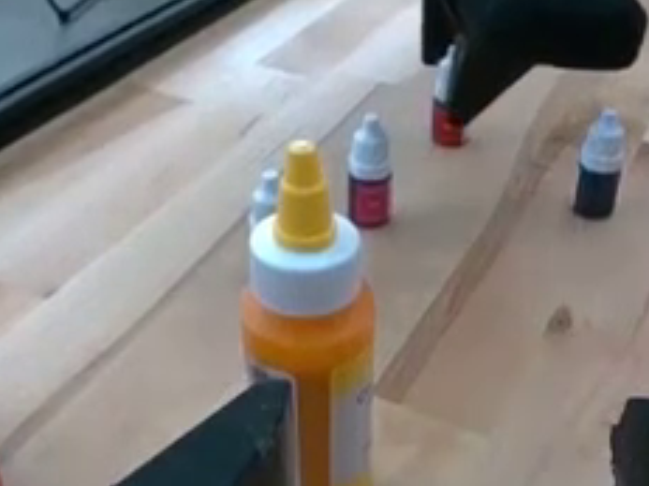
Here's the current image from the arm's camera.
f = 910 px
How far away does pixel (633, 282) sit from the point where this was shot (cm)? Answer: The camera is 36.6 cm from pixel (633, 282).
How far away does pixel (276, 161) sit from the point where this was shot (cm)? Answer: The camera is 44.6 cm from pixel (276, 161).
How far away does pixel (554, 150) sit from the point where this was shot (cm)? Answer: The camera is 45.2 cm from pixel (554, 150).
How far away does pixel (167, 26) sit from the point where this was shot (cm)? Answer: The camera is 55.2 cm from pixel (167, 26).
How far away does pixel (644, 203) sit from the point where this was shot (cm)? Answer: The camera is 41.3 cm from pixel (644, 203).
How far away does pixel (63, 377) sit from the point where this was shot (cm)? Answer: The camera is 32.8 cm from pixel (63, 377).
